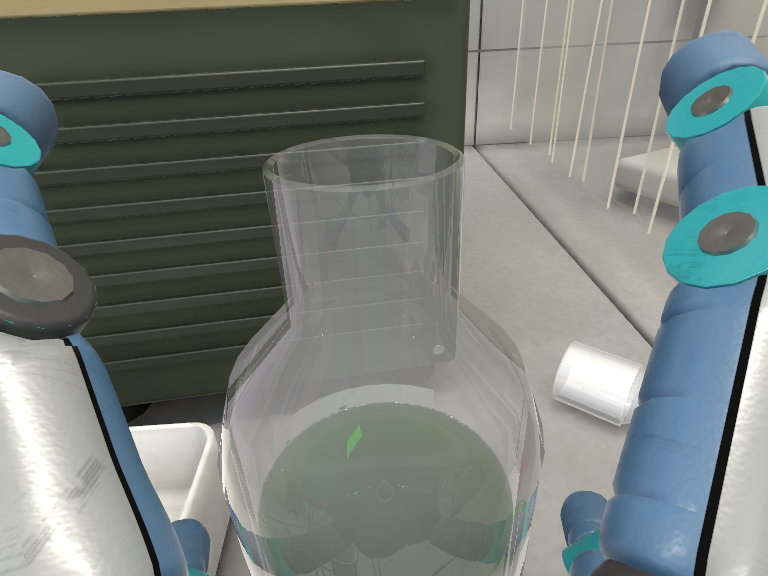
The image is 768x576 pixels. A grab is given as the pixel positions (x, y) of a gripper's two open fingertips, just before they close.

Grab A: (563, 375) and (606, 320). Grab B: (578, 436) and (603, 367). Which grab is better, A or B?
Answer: B

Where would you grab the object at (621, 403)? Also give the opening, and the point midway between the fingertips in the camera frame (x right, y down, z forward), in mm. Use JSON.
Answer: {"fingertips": [[527, 383], [658, 433]], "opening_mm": 69, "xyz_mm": [113, 65, 263]}

